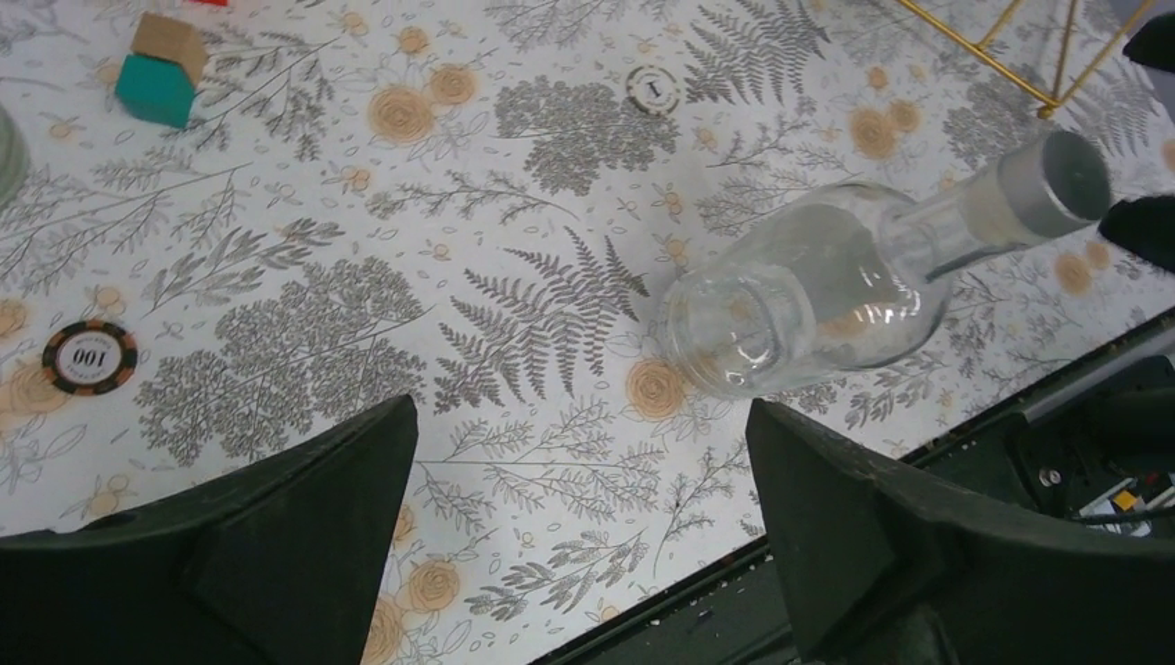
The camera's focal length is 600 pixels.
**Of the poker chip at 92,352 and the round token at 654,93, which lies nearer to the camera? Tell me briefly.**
Should be the poker chip.

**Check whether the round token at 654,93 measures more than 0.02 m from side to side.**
yes

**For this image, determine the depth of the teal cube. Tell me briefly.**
0.32 m or so.

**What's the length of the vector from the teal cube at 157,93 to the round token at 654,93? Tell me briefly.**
I get 0.30 m.

